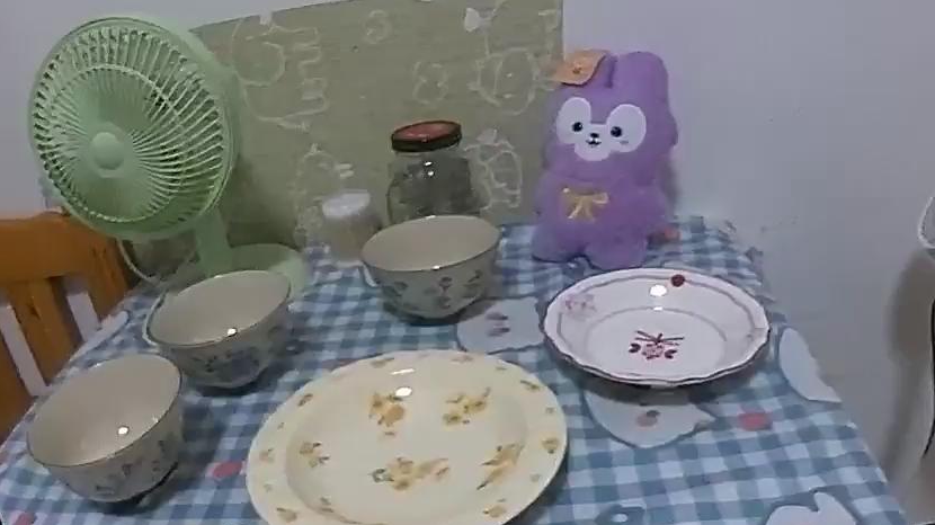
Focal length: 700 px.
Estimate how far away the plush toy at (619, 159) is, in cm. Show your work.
True size ≈ 12.7 cm
Edges: (546, 153), (667, 163)
Size in the image = √((667 - 546)² + (163 - 153)²) = 121 px
Depth = focal length · true size / size in the image = 700 · 12.7 / 121 = 73.5 cm
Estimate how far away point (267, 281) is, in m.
0.58
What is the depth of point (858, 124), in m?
0.73
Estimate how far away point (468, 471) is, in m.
0.46
